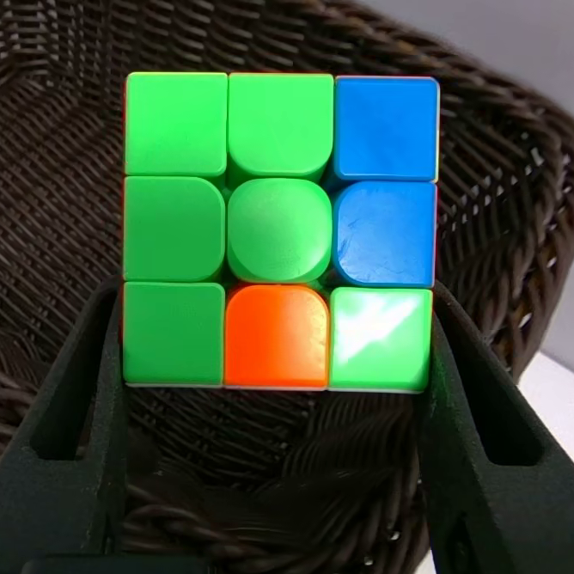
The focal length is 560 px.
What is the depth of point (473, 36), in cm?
19.8
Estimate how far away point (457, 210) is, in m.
0.213
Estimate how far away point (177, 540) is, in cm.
11.5
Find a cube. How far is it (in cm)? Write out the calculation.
Location: (279, 230)
Opposite edges: (227, 231), (332, 231)
Apparent size = 332 - 227 = 105 px
Physical size ≈ 2.1 cm
Depth = focal length * physical size / apparent size = 560 * 2.1 / 105 = 11.2 cm
